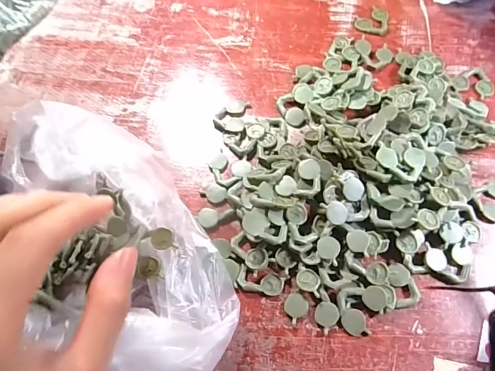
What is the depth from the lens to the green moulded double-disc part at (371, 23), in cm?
33.5
